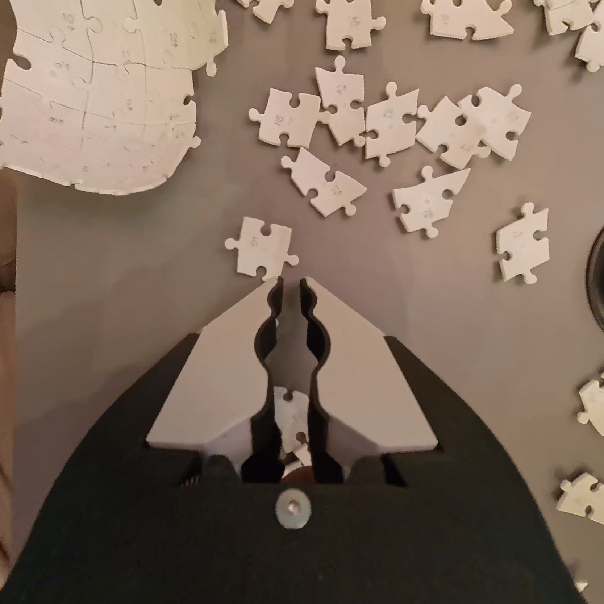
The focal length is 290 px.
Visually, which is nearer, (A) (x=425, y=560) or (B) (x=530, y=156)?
(A) (x=425, y=560)

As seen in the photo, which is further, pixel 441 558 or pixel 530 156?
pixel 530 156

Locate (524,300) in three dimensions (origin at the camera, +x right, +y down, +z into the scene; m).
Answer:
(0.120, -0.001, 0.163)

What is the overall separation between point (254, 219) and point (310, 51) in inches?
3.66

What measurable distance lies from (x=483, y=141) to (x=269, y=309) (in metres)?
0.149

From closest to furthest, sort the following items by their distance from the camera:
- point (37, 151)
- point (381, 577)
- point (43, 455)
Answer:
point (381, 577) < point (37, 151) < point (43, 455)

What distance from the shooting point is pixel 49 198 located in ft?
0.495

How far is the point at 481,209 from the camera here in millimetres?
162

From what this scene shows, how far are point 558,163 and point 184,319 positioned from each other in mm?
217

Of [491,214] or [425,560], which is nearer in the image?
[425,560]

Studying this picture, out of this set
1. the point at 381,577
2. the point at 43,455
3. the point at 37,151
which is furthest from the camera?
the point at 43,455

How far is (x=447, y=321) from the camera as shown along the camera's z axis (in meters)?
0.162

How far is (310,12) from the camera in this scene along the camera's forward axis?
0.514 feet

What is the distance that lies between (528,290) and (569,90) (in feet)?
0.353

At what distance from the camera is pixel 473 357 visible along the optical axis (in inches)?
6.40

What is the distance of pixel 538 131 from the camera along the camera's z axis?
162 millimetres

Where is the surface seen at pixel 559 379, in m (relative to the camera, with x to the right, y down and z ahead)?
(0.140, 0.043, 0.164)

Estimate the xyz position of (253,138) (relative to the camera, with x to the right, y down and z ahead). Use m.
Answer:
(-0.027, -0.086, 0.156)

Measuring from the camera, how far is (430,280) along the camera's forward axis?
0.161m

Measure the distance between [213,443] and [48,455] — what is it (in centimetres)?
15.7

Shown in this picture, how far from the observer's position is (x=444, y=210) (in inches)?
6.23

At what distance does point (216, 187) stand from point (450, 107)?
0.129 metres

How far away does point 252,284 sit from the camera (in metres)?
0.157
